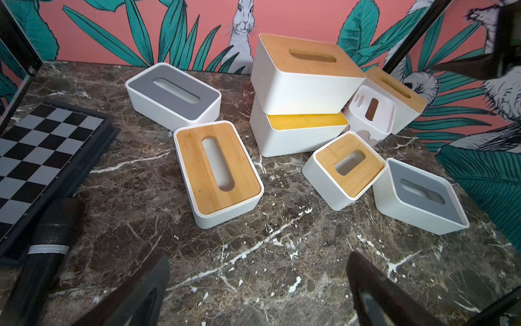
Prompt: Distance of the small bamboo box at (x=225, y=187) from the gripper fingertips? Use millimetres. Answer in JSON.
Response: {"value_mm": 233}

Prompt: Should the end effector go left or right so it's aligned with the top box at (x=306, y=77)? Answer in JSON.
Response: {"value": "right"}

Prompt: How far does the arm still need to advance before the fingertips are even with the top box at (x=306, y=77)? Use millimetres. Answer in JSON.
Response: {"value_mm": 282}

